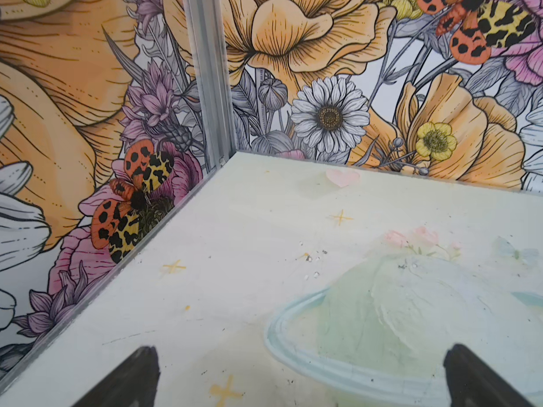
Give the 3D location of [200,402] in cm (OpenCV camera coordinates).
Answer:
(-4.8, 12.9, 21.6)

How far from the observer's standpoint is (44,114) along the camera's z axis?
0.933ft

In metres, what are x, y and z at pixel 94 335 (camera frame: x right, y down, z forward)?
(-0.144, 0.101, 0.265)

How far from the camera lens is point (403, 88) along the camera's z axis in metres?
0.411

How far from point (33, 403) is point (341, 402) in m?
0.214

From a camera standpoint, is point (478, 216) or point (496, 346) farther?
point (478, 216)

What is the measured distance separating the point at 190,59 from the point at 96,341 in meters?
0.366

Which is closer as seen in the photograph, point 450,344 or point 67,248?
point 450,344

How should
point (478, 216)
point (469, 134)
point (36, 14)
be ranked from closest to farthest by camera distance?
point (36, 14), point (478, 216), point (469, 134)

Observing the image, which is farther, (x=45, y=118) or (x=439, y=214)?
(x=439, y=214)

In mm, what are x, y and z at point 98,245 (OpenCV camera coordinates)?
(-194, 44, 362)

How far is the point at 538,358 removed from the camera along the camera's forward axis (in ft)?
0.700

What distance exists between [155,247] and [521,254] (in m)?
0.400

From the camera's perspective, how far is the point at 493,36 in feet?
1.119

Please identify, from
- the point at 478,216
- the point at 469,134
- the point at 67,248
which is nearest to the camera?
the point at 67,248

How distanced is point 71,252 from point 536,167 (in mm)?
605

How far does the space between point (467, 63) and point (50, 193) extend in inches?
19.62

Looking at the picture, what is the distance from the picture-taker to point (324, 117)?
478 mm

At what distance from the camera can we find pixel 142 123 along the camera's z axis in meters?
0.392

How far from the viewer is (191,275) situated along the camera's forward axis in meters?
0.309

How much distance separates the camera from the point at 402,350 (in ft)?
0.751

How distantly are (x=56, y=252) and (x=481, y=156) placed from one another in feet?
1.797

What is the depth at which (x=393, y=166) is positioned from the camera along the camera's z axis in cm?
47.7
